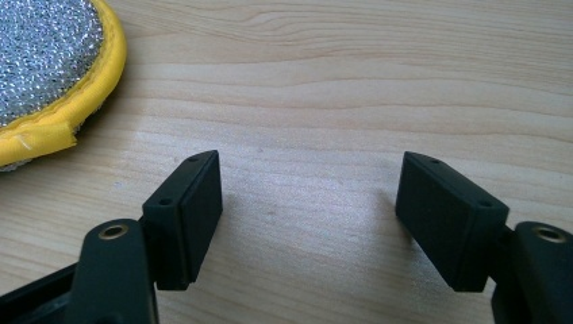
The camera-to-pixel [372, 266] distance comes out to 9.9 cm.
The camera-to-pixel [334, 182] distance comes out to 11.3 cm.
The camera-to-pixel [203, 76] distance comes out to 13.8 cm.
